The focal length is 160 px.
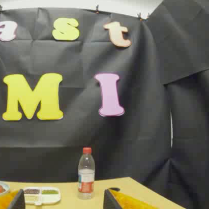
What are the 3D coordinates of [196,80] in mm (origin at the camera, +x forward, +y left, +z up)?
(850, -555, 171)

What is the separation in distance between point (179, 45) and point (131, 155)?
895mm

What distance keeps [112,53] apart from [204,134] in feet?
2.765

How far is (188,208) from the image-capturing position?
2.264ft

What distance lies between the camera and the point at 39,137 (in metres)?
0.842

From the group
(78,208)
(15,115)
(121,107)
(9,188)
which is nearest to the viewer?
(78,208)

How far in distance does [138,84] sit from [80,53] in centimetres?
45.7

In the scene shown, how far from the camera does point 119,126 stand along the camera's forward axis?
1016 millimetres

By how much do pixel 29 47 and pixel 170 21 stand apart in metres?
1.042

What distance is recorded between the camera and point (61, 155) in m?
0.854

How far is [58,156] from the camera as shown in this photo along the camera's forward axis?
847 millimetres

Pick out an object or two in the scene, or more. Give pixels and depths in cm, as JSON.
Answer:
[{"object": "red cap", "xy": [87, 151], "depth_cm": 56.4}]

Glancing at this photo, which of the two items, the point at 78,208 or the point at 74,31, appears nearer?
the point at 78,208

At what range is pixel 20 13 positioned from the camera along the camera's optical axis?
0.984 meters

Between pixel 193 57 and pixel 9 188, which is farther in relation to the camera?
pixel 193 57

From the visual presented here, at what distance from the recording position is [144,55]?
1.161 meters

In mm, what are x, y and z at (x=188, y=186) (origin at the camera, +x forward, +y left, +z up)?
(776, -547, -535)

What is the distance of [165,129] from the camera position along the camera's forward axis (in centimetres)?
103.0
